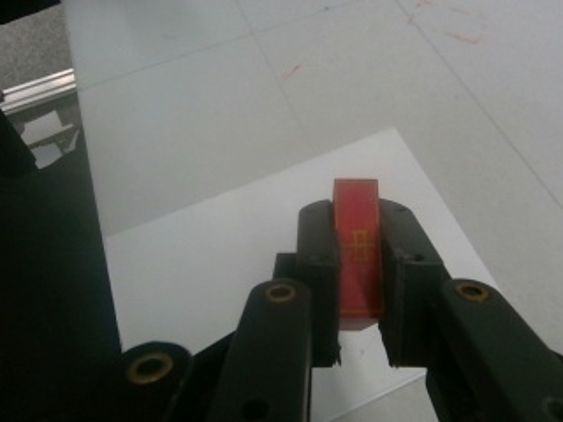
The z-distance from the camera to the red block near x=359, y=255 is 0.089 m.
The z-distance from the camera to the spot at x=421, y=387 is 0.138 m.
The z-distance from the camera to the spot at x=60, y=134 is 0.997 m.
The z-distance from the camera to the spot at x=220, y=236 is 0.175 m.
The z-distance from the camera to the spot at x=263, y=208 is 0.179 m.
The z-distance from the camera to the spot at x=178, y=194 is 0.190 m.
